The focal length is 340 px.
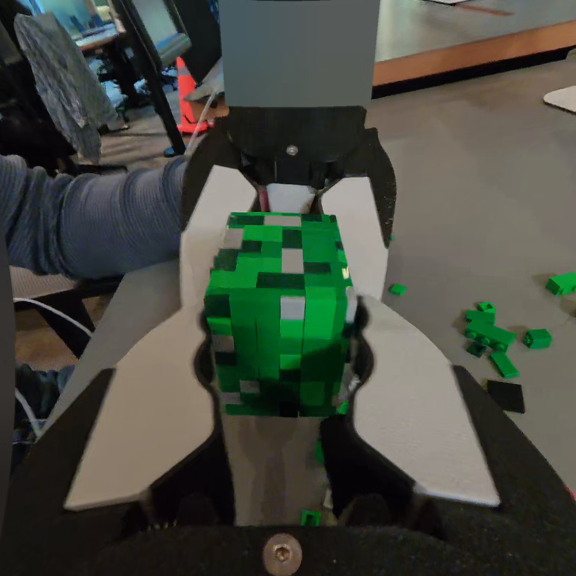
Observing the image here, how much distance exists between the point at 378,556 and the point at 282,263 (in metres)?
0.09

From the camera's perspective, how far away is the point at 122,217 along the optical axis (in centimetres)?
30.7

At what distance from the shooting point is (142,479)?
6.0 cm

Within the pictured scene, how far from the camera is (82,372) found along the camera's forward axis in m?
0.24

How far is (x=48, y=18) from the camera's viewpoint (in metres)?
1.98

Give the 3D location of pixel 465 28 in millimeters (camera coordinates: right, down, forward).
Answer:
(318, -460, 657)

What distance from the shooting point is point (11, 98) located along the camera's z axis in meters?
1.94

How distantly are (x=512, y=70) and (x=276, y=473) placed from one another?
0.70 meters

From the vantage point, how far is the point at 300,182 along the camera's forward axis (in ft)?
0.62

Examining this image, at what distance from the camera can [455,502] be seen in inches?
2.23

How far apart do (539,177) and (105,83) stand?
522.1cm

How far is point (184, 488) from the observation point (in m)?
0.06

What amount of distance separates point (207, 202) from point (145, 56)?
0.54m

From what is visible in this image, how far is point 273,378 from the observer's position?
0.415 feet

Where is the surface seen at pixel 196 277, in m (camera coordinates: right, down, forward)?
(-0.042, -0.004, 0.154)

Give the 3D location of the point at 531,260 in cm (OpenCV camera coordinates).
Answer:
(17.7, -1.8, 24.7)

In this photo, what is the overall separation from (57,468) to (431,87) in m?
0.70

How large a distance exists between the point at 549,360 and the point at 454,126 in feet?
1.22
